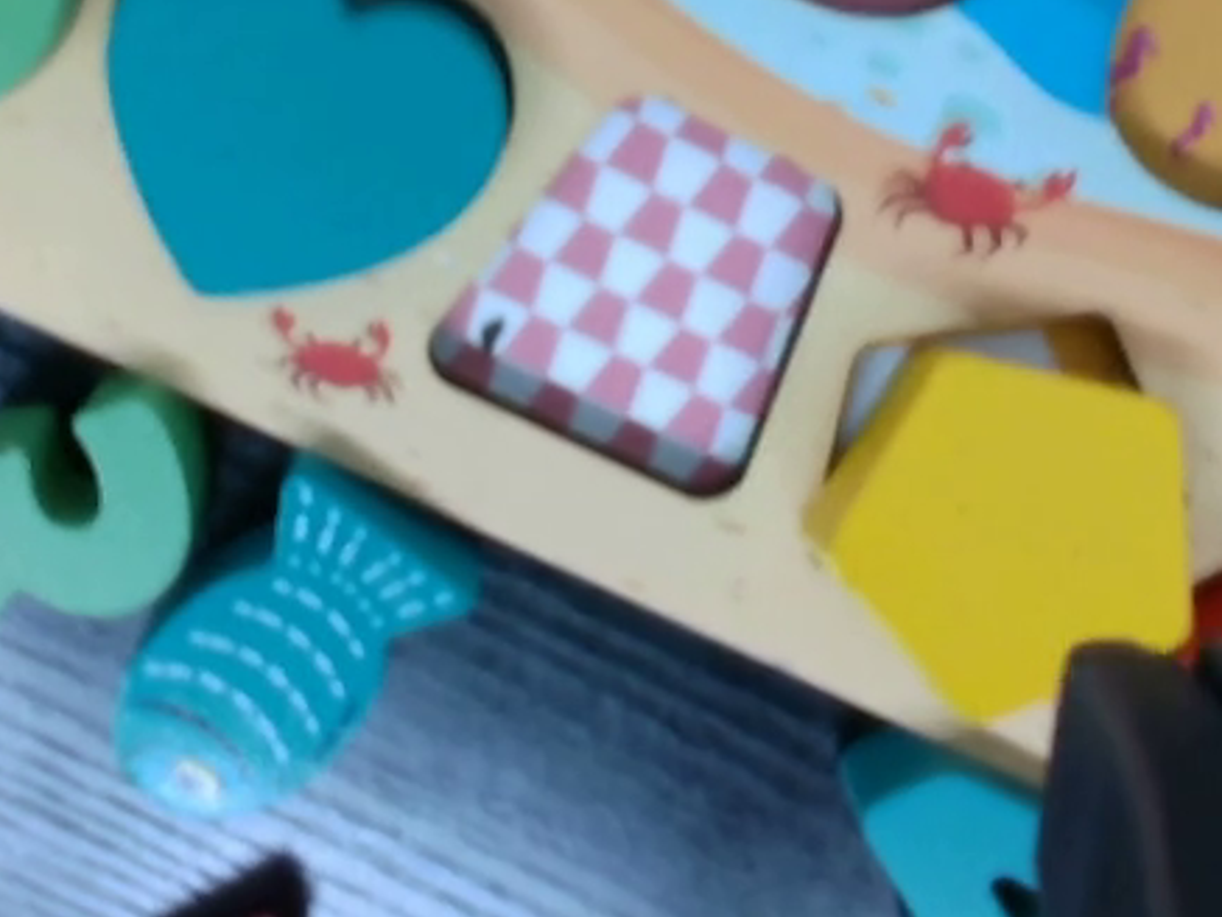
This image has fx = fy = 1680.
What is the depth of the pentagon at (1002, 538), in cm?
15.3
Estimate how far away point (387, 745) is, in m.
0.187
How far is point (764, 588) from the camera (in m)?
0.173
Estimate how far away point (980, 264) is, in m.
0.163
